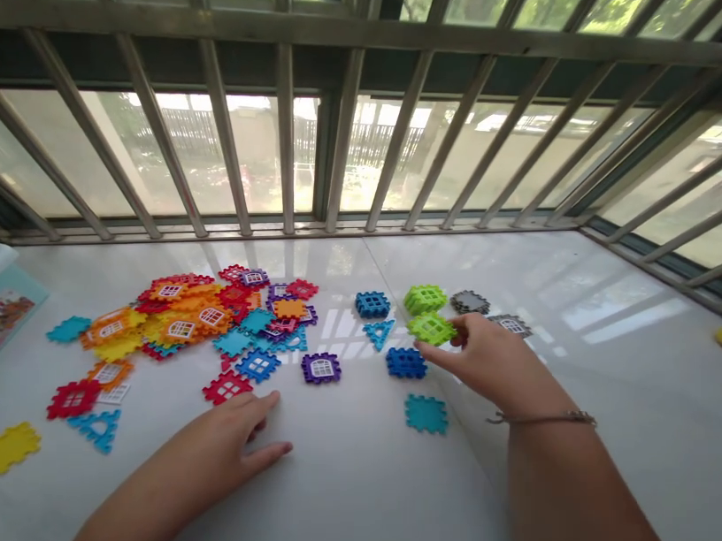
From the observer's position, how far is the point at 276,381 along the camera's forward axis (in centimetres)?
35.6

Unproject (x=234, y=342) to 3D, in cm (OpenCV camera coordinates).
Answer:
(-19.3, 14.5, 38.5)

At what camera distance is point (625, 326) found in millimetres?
876

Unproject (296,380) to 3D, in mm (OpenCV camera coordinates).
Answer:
(-90, 203, 361)

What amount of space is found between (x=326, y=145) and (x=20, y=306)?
2.095ft

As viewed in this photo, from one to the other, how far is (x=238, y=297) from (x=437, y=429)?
38.2cm

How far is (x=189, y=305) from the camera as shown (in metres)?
0.389

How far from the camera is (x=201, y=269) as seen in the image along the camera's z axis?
0.629 m

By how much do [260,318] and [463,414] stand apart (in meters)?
0.332

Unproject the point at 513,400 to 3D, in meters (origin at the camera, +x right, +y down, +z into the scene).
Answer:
(0.143, 0.165, 0.282)

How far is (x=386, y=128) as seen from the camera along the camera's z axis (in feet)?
24.399

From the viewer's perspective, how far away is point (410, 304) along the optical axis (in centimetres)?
49.3

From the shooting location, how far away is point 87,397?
0.284 meters

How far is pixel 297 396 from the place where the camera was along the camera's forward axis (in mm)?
345

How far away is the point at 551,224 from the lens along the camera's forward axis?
2.792ft
